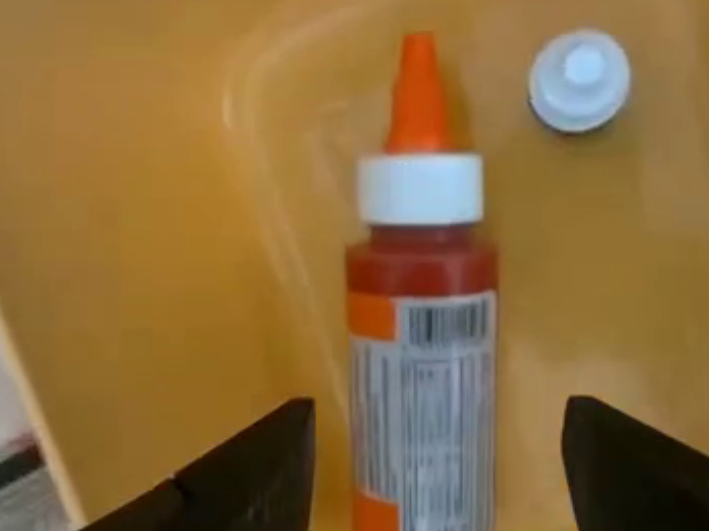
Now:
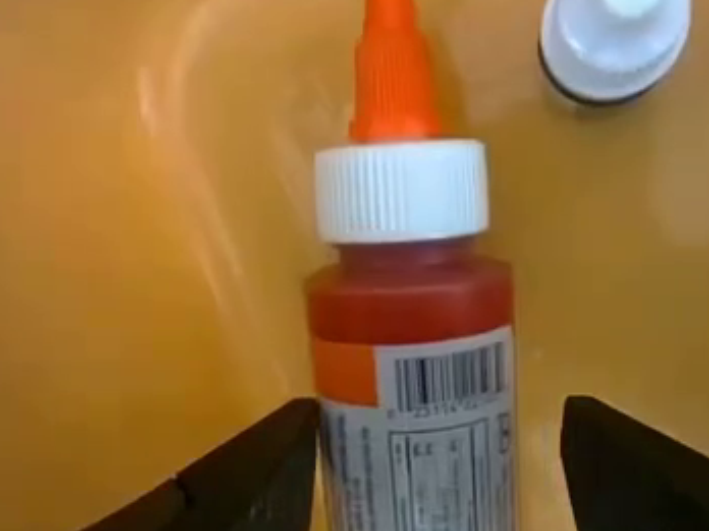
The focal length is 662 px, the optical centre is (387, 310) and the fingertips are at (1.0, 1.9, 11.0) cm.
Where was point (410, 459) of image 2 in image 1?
[417, 381]
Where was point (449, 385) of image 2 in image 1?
[447, 330]
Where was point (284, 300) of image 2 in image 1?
[327, 262]
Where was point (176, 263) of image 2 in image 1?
[241, 234]
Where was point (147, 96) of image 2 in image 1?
[228, 112]
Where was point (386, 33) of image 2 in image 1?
[415, 76]
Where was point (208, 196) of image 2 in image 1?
[272, 188]
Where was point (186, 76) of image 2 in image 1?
[258, 98]
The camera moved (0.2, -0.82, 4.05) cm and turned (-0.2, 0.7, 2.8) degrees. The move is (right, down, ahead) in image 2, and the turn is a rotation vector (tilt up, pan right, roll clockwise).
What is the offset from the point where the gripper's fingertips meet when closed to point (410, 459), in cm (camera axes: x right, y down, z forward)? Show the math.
In image 1: (417, 381)
Lens distortion: small
Without the rotation = (417, 381) rotated by (0.2, -0.7, -2.8) degrees = (412, 377)
Parallax in y = 377 - 459 = -82 px
Pixels from centre = 377 - 310 = 67 px
Depth = (focal length × move down - pixels from centre × move ahead) / parallax = (662 × (-0.82) - 67 × 4.05) / (-82) = (-542.84 - 271.35) / (-82) = -814.19 / (-82) = 9.9 cm
Right of the camera = (x - centre x) × depth / focal length = (410 - 387) × 9.9 / 662 = 0.3 cm
Down from the camera = (y - centre y) × depth / focal length = (459 - 310) × 9.9 / 662 = 2.2 cm
From the fingertips = (right, down, depth) - fingertips = (0.3, 2.2, 9.9) - (1.0, 1.9, 11.0) = (-0.7, 0.3, -1.1) cm
Is that point where the fingertips would close? yes
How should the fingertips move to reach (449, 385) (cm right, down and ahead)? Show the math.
In image 1: (447, 330)
Lens distortion: small
Without the rotation = (447, 330) rotated by (0.2, -0.7, -2.8) degrees = (440, 325)
Parallax in y = 325 - 385 = -60 px
Pixels from centre = 325 - 310 = 15 px
Depth = (focal length × move down - pixels from centre × move ahead) / parallax = (662 × (-0.82) - 15 × 4.05) / (-60) = (-542.84 - 60.75) / (-60) = -603.59 / (-60) = 10.1 cm
Right of the camera = (x - centre x) × depth / focal length = (449 - 387) × 10.1 / 662 = 0.9 cm
Down from the camera = (y - centre y) × depth / focal length = (385 - 310) × 10.1 / 662 = 1.1 cm
From the fingertips = (right, down, depth) - fingertips = (0.9, 1.1, 10.1) - (1.0, 1.9, 11.0) = (-0.1, -0.8, -0.9) cm
Is that point where the fingertips would close? maybe
